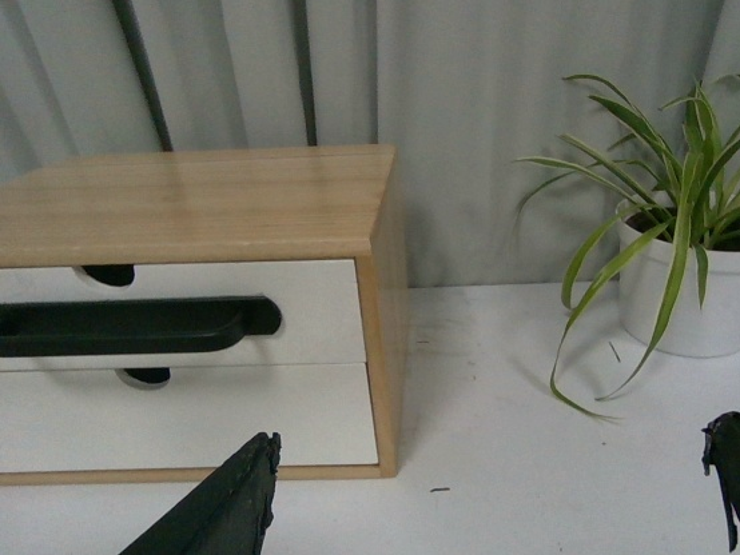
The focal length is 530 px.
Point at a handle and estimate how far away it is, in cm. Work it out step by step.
Location: (162, 326)
Edges: (139, 301), (141, 353)
Span in pixels = √((141 - 139)² + (353 - 301)²) = 52 px
Physical span ≈ 3.5 cm
Depth = focal length · physical span / span in pixels = 530 · 3.5 / 52 = 35.7 cm
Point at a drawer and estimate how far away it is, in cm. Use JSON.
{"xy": [78, 419], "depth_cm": 40.7}
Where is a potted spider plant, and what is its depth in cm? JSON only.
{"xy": [689, 270], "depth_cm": 50.5}
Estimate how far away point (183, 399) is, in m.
0.393
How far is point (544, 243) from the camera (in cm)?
68.9
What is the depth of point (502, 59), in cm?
56.1
